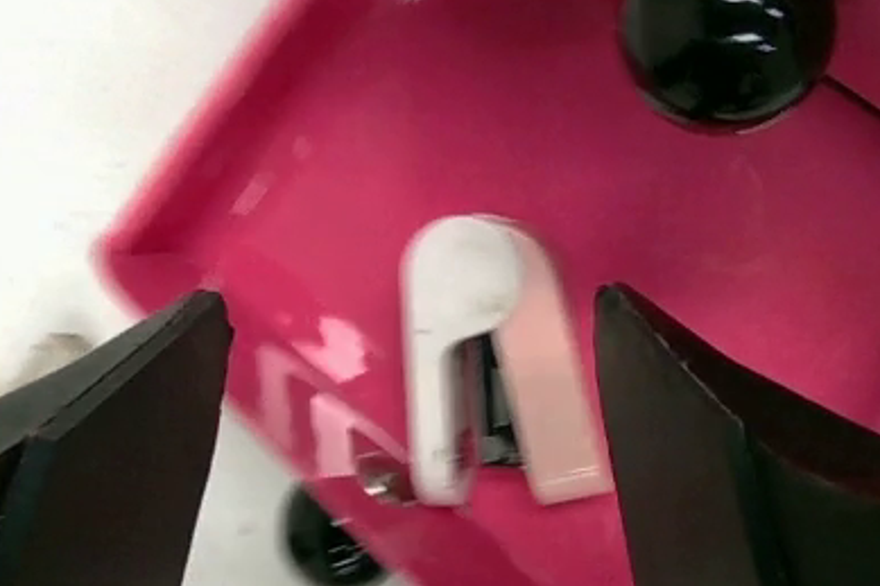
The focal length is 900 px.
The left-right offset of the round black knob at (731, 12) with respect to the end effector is 1.8 inches to the right.
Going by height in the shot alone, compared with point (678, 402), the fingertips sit higher.
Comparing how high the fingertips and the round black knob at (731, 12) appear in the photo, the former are lower.
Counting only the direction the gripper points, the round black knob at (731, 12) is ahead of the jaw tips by 0.6 inches.
